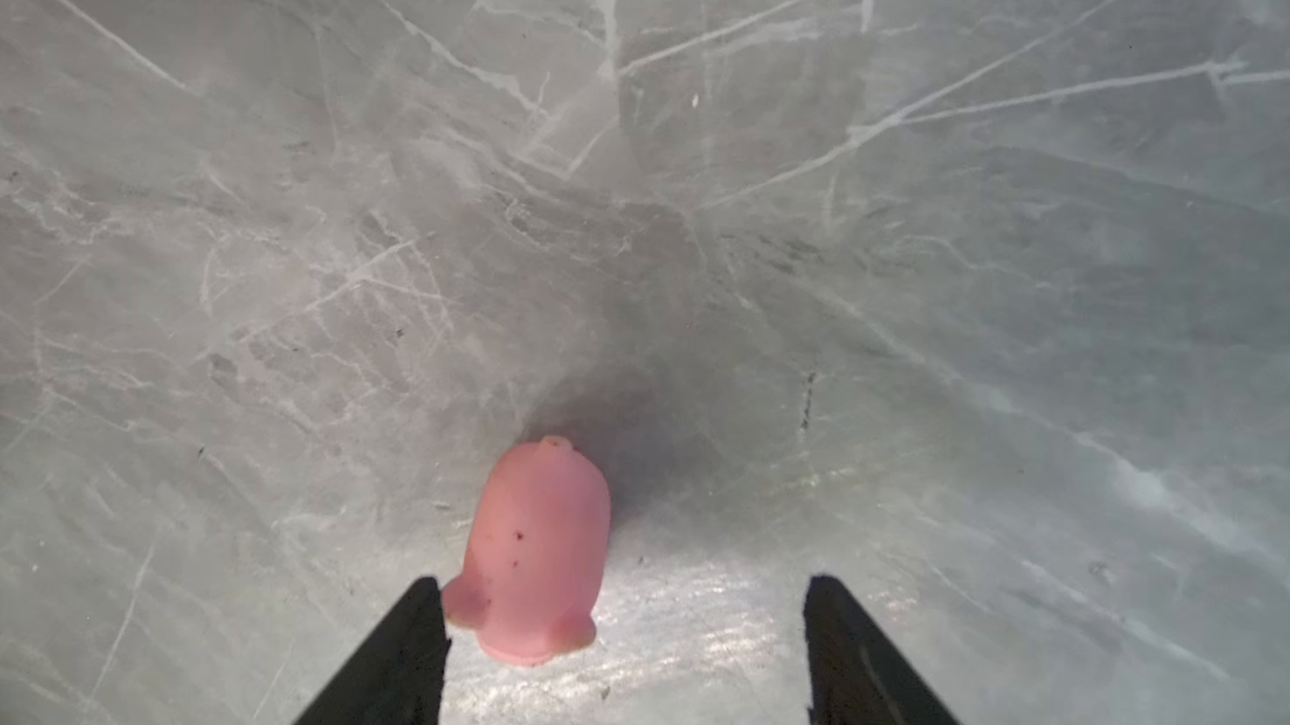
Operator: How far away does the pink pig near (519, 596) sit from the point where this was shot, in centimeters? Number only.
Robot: 12.0
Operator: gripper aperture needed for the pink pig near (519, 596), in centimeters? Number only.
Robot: 2.9
